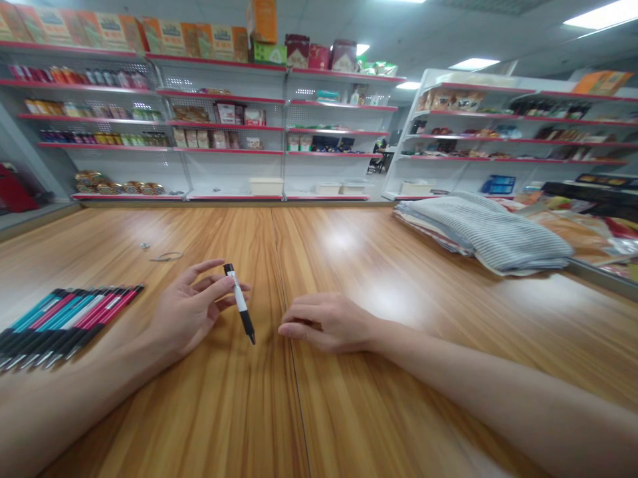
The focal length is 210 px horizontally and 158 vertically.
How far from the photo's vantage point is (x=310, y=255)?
0.46 meters

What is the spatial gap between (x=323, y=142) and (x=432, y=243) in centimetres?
249.4

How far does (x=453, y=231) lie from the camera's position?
527 mm

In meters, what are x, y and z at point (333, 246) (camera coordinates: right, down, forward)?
(0.032, 0.026, 0.507)

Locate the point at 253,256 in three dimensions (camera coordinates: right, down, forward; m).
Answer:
(-0.142, 0.049, 0.425)

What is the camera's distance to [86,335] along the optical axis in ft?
0.72

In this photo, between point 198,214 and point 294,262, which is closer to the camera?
point 294,262

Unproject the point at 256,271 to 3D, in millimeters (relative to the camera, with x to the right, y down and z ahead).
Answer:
(-120, 82, 378)

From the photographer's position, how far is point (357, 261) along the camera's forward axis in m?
0.45

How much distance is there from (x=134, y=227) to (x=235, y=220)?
10.17 inches

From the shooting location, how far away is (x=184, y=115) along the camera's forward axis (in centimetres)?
201.9

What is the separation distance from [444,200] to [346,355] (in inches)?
23.35

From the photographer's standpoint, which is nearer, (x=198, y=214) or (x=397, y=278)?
(x=397, y=278)

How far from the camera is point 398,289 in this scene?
0.38 metres

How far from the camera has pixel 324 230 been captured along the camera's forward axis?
59.3 centimetres

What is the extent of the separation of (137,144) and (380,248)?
294.7 centimetres

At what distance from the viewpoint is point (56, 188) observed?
2.18 metres

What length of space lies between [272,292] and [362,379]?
0.595 feet

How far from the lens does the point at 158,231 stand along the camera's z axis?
48.0cm

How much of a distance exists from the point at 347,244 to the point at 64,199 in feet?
12.33
